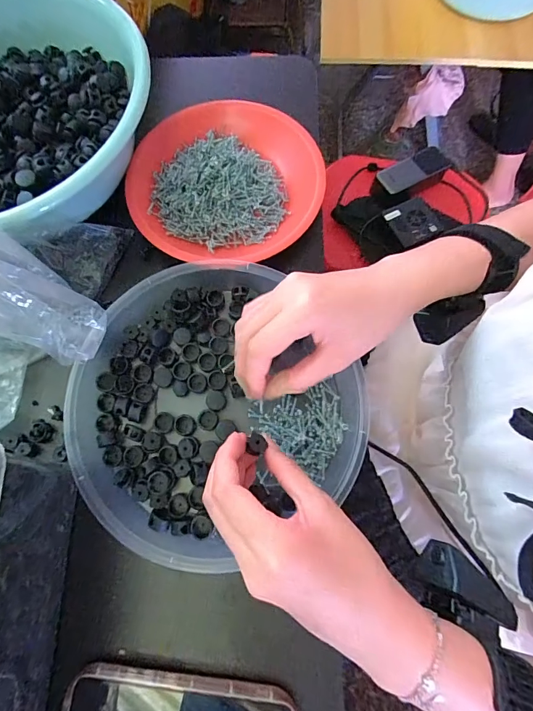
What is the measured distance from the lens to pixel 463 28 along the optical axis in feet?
3.23

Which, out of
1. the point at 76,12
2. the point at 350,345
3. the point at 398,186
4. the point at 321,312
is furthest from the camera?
the point at 398,186

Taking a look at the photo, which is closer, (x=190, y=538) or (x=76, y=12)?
(x=190, y=538)

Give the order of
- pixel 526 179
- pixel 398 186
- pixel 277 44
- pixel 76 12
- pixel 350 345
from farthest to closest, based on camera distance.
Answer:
1. pixel 526 179
2. pixel 277 44
3. pixel 398 186
4. pixel 76 12
5. pixel 350 345

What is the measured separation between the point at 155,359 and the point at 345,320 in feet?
0.57

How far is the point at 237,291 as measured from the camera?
341 millimetres

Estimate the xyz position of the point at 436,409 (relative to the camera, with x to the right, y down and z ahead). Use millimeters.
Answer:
(153, 45, 373)

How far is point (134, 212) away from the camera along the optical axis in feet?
1.12

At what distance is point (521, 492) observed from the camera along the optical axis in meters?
0.25

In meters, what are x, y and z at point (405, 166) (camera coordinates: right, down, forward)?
(0.248, -0.351, 0.680)

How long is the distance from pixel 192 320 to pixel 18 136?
243 millimetres

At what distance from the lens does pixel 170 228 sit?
0.35m

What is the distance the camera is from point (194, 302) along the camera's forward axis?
1.104 ft

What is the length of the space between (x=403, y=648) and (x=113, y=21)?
53.5 cm

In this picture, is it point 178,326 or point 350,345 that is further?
point 178,326

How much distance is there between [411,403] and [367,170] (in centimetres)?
49.1

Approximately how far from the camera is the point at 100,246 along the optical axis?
34.2 centimetres

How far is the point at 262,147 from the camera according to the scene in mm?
384

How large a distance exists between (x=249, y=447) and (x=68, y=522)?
0.516ft

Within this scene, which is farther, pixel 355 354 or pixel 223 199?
pixel 223 199

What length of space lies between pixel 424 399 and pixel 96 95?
1.416 feet

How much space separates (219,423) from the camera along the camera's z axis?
1.065ft

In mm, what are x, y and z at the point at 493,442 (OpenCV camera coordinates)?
(143, 52, 266)
